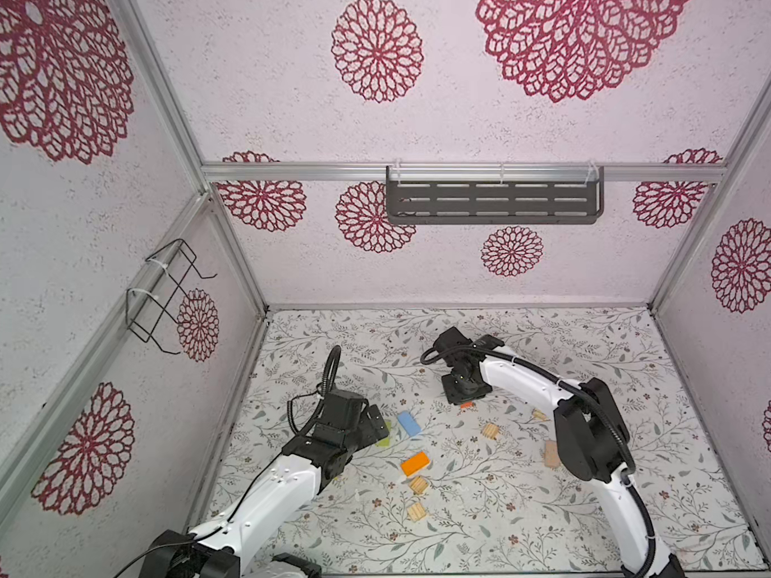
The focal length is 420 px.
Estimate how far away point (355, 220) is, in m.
1.07
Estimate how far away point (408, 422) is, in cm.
99.1
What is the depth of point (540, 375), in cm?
65.6
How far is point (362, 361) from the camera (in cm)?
111.5
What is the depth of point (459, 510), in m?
0.86
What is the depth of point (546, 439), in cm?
96.6
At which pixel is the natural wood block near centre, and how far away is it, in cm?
(418, 485), 88.4 cm
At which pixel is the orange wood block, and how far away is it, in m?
(410, 466), 0.926 m
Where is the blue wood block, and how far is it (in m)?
(411, 425), 0.983 m
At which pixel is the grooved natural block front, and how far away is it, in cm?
(416, 511), 85.1 cm
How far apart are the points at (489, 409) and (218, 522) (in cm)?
66.8
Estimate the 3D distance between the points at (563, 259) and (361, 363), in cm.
62.8
